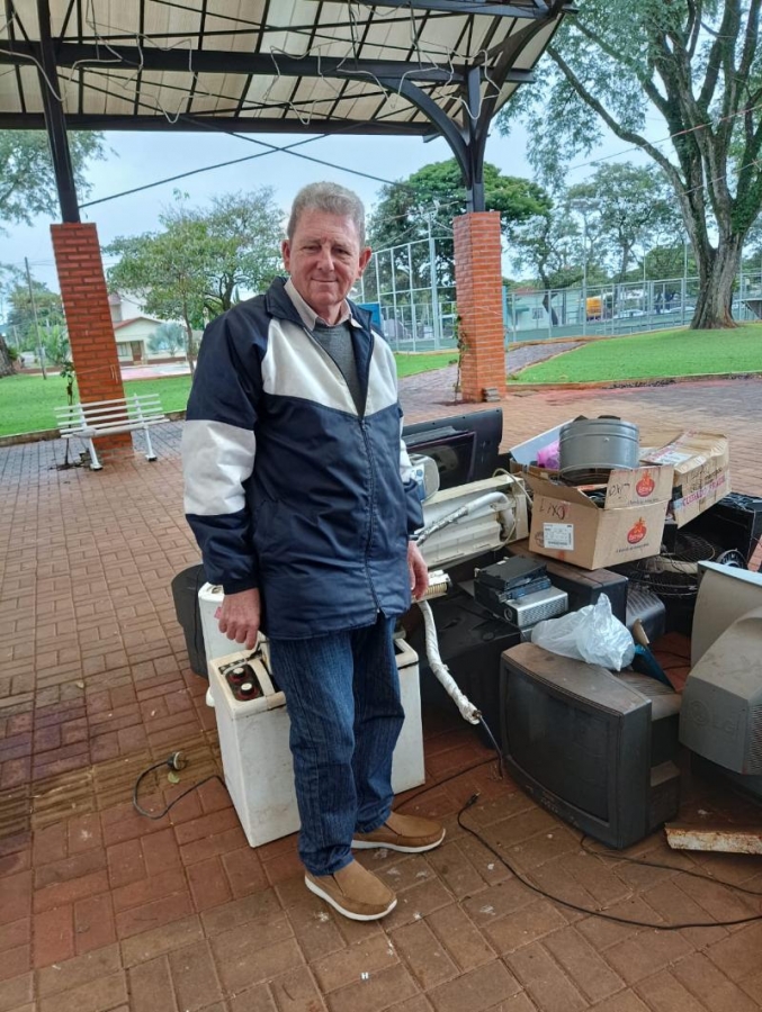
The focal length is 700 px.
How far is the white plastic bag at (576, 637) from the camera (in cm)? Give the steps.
Edge pixels: (531, 641), (610, 604)
Physical size ≈ 27.1 cm
Size in the image = √((610 - 531)² + (641 - 604)²) = 87 px
Distance from the camera = focal length · physical size / size in the image = 700 · 27.1 / 87 = 218.0 cm
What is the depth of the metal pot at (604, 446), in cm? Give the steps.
Edge pixels: (559, 449), (639, 449)
Physical size ≈ 33.6 cm
Size in the image = 639 - 559 = 80 px
Distance from the camera = focal length · physical size / size in the image = 700 · 33.6 / 80 = 294.0 cm
